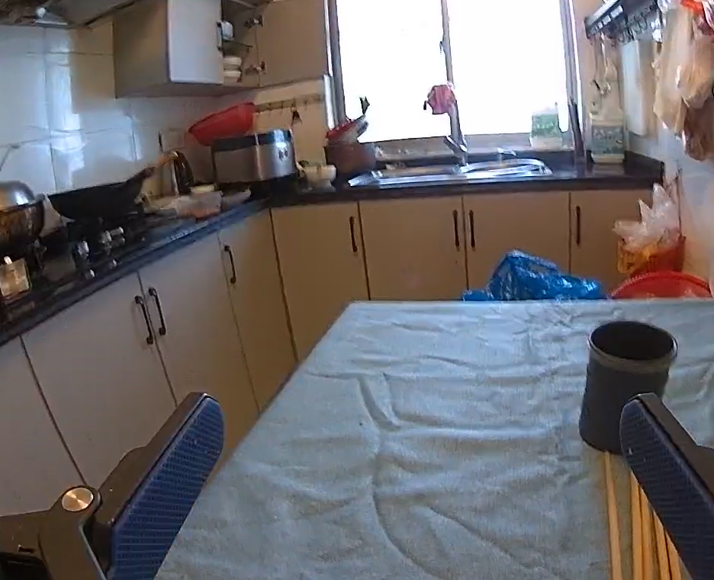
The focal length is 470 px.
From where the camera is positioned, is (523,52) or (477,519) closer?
(477,519)

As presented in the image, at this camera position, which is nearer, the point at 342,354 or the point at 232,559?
the point at 232,559

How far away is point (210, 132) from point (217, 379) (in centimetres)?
113.3

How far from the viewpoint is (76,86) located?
53.77 inches

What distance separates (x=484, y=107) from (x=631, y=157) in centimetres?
72.4

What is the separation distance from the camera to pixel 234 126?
1.99 meters

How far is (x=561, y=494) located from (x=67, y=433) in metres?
0.95

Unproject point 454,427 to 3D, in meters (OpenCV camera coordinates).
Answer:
(0.093, 0.137, 0.443)

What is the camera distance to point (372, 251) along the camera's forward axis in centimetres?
170.5

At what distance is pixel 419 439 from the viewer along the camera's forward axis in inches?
17.13

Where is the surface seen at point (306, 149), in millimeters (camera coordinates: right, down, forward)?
(-256, -674, 2188)

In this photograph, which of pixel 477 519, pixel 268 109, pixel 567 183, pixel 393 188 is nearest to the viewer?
pixel 477 519

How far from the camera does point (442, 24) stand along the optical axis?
1.91 m

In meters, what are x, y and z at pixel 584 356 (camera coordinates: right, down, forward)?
(0.278, 0.086, 0.527)

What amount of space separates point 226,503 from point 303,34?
2.16 m

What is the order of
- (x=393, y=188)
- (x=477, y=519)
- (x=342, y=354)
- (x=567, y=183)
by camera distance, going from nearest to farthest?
(x=477, y=519), (x=342, y=354), (x=567, y=183), (x=393, y=188)

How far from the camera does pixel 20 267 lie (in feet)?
2.77

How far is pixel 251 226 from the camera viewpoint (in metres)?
1.63

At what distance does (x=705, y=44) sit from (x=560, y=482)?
100.5cm

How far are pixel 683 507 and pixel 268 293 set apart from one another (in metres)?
1.75

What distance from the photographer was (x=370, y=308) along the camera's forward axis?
761 millimetres

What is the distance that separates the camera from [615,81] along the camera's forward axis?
1568 mm

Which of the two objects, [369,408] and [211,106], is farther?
[211,106]
